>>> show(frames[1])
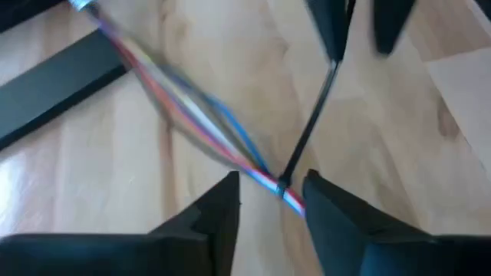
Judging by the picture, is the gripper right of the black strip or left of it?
Right
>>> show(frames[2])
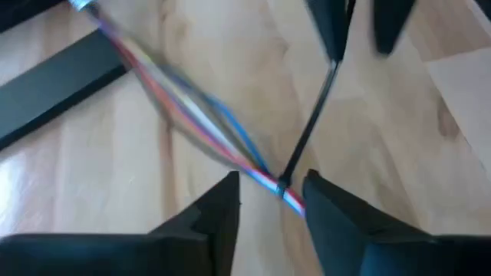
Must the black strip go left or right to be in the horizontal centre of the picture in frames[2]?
Right
